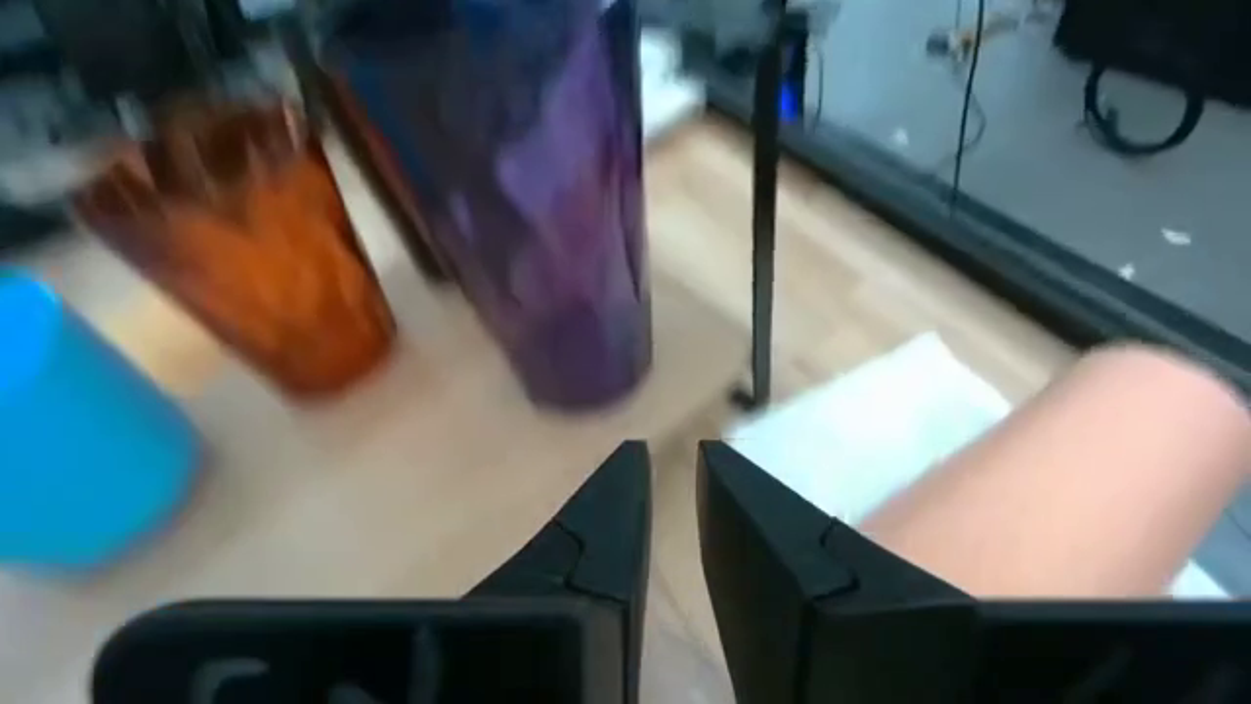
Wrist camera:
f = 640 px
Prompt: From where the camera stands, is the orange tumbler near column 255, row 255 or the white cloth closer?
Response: orange tumbler

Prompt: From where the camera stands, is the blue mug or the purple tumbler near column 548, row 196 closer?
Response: purple tumbler

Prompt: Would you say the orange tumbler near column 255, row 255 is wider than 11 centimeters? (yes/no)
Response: No.

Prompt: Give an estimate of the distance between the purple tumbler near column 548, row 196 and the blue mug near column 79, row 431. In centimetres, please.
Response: 19.2

